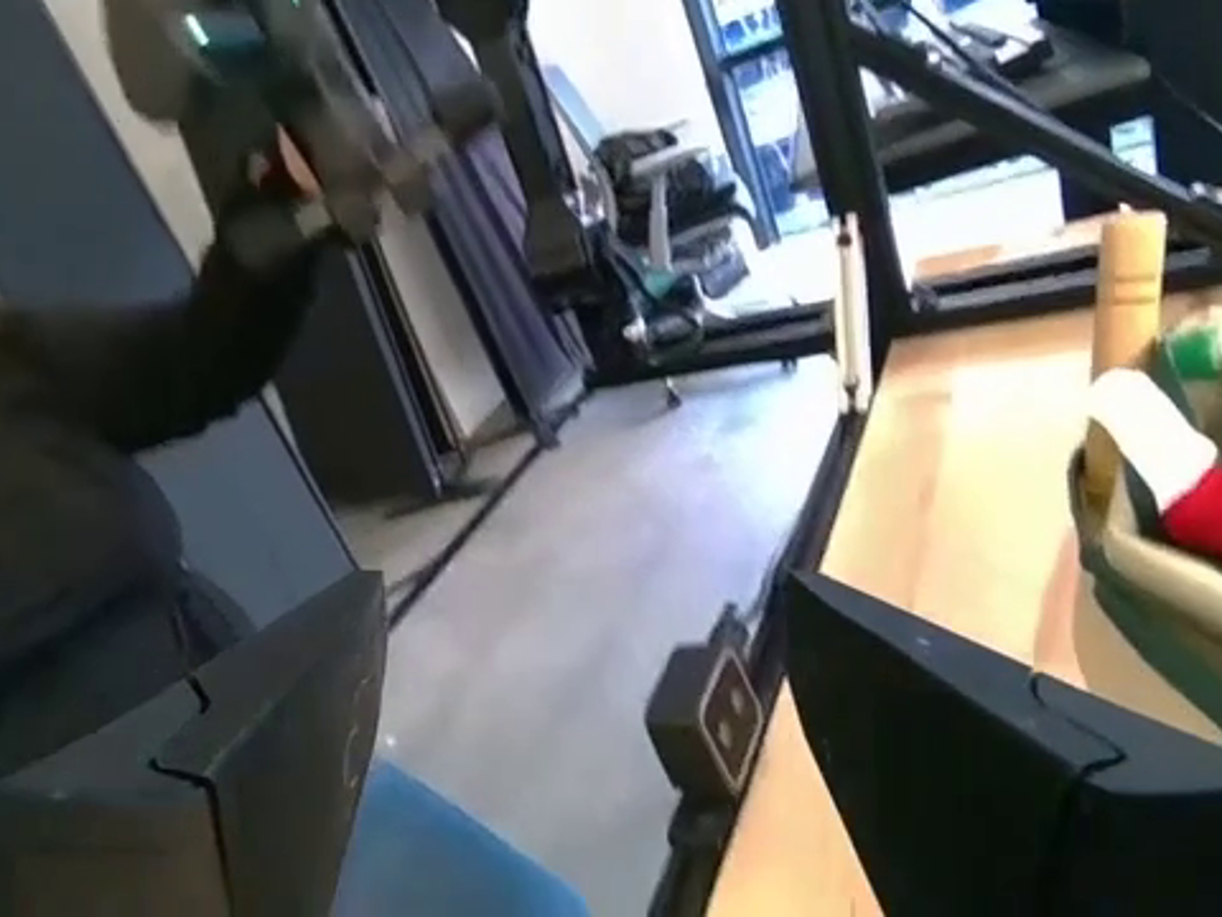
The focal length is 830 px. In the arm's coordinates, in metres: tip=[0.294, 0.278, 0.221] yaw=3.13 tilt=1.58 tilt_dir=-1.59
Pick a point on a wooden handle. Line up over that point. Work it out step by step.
Wooden handle: at (1134, 286)
Where the gripper would land: below the picture
Offset right in the picture ≈ 0.174 m
Offset up in the picture ≈ 0.163 m
Picture right, in the arm's axes = (cos(yaw), sin(yaw)) = (cos(3.13), sin(3.13)) = (-1.000, 0.012)
Picture up, in the arm's axes = (-sin(yaw), cos(yaw)) = (-0.012, -1.000)
Move = offset right × picture right + offset up × picture up = 0.174 × (-1.000, 0.012) + 0.163 × (-0.012, -1.000) = (-0.176, -0.161) m
Goal = tip + move = (0.294, 0.278) + (-0.176, -0.161) = (0.118, 0.117) m
Distance to move = √((-0.176)² + (-0.161)²) = 0.239 m
Lined up to begin with (within 0.02 m)? 0.239 ≥ 0.02, so no
